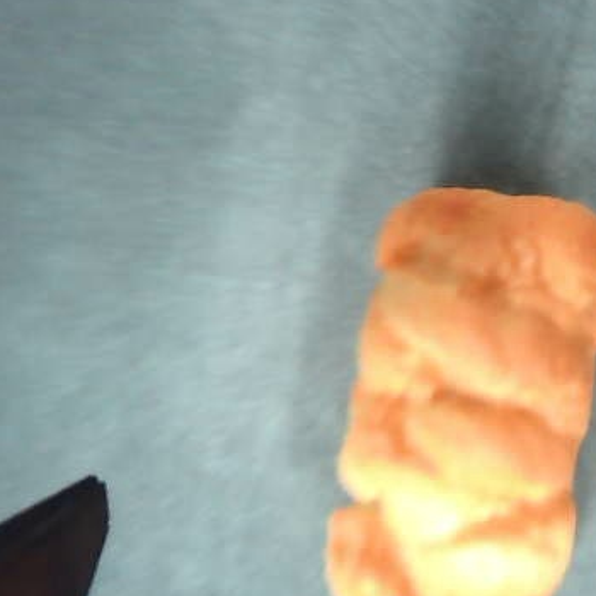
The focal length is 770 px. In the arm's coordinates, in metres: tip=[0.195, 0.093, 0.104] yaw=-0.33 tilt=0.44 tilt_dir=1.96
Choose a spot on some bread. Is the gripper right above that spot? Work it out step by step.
Bread: pixel (467, 421)
Spot straight below the gripper: (451, 445)
Gap right in the picture ≈ 0.003 m
Gap up in the picture ≈ 0.005 m
Picture right, in the arm's axes = (cos(yaw), sin(yaw)) = (cos(-0.33), sin(-0.33)) = (0.946, -0.324)
Picture up, in the arm's axes = (-sin(yaw), cos(yaw)) = (0.324, 0.946)
Move = gap right × picture right + gap up × picture up = 0.003 × (0.946, -0.324) + 0.005 × (0.324, 0.946) = (0.004, 0.004) m
Target = tip + move = (0.195, 0.093) + (0.004, 0.004) = (0.199, 0.097) m
Distance to move = √(0.004² + 0.004²) = 0.006 m
Lined up (within 0.02 m)? 0.006 < 0.02, so yes
